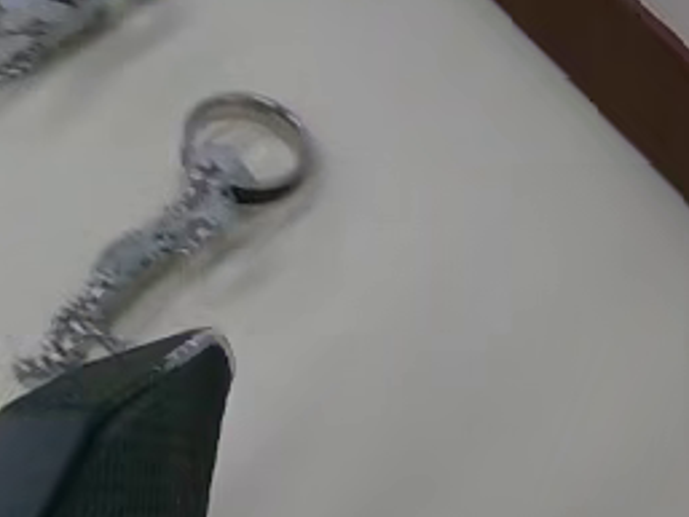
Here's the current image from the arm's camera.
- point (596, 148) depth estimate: 18.4 cm
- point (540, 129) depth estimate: 18.8 cm
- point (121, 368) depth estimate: 9.0 cm
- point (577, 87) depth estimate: 19.2 cm
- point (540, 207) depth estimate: 17.8 cm
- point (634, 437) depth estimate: 15.1 cm
